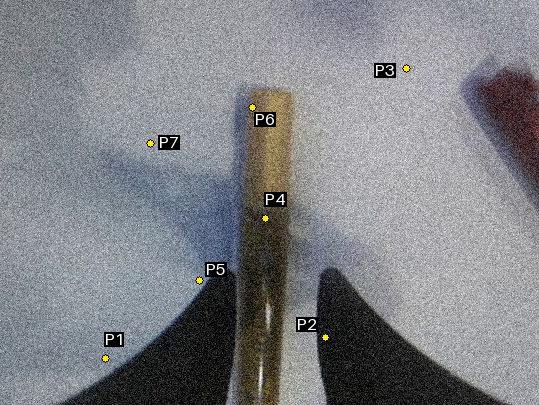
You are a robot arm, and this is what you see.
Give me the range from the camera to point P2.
10.5 centimeters.

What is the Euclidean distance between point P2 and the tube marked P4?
3.4 centimeters.

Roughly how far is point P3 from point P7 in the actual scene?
7.4 centimeters.

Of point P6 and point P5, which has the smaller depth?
Point P6.

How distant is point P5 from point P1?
4.0 centimeters.

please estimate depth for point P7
11.6 centimeters.

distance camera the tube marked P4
11.4 centimeters.

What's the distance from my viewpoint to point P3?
11.6 centimeters.

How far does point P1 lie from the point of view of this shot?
13.3 centimeters.

